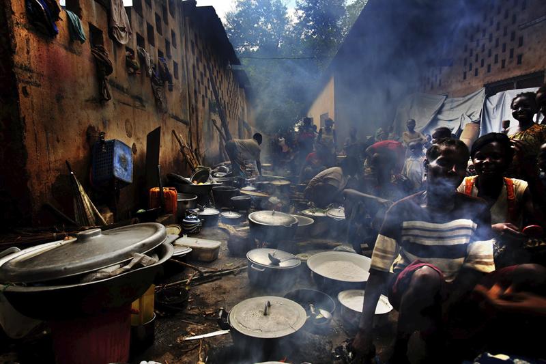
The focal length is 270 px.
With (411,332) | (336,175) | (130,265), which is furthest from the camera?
(336,175)

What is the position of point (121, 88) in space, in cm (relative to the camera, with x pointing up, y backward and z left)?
(183, -538, 296)

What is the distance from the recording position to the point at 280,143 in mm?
17828

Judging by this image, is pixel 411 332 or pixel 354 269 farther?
pixel 354 269

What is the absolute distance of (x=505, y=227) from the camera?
7.80 feet

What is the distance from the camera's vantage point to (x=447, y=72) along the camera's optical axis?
9.92 metres

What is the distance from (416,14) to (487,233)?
1034cm

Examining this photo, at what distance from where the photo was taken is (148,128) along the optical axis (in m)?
6.66

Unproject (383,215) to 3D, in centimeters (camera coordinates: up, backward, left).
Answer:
(-57, -466, -187)

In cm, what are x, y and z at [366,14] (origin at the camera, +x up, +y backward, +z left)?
(664, -1087, -371)

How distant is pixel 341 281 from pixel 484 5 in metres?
9.41

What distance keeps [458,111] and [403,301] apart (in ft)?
30.3

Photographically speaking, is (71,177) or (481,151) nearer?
(481,151)

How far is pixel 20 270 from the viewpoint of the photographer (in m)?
1.65

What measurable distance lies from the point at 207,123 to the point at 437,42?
32.1 feet

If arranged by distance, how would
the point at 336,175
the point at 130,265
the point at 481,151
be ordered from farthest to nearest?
the point at 336,175 > the point at 481,151 > the point at 130,265

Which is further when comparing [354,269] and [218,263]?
[218,263]

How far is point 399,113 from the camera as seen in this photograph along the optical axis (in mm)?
12984

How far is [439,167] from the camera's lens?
221 centimetres

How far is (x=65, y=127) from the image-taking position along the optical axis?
3.82m

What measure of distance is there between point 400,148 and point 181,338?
5.29 m

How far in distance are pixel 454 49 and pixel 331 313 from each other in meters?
10.3

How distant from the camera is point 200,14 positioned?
37.0 ft
